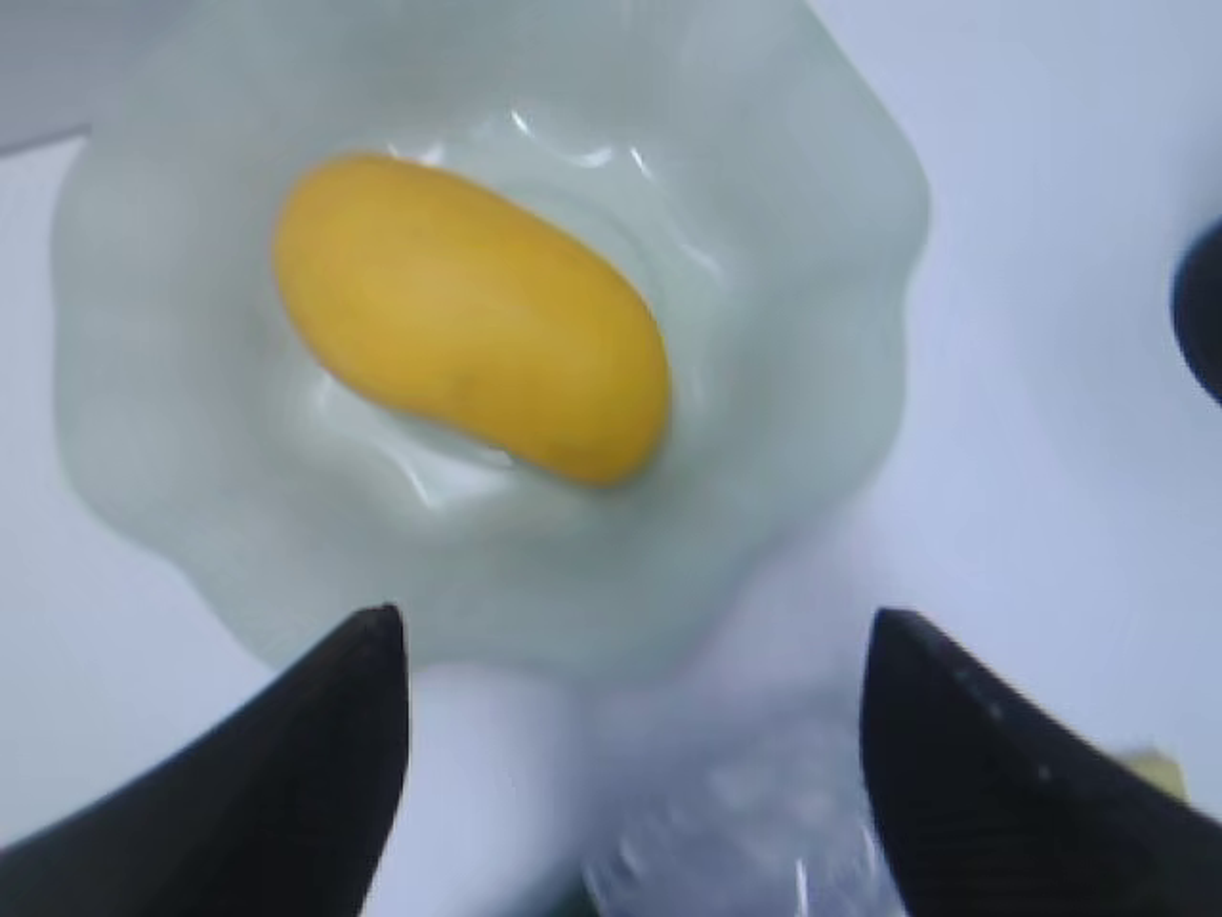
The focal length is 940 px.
Input: Along whichever side is longest, how long is the mango at <443, 300>, in centimetres? Tell me briefly.
Output: Approximately 10.5 centimetres.
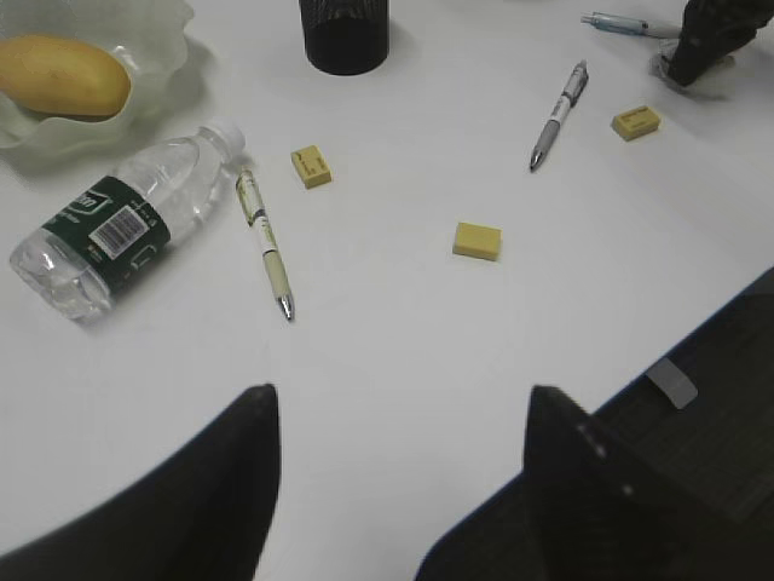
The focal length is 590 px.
Input: Along whichever side is longest, how long is the bottle, in centimetres? Tell me briefly.
Output: Approximately 17.4 centimetres.
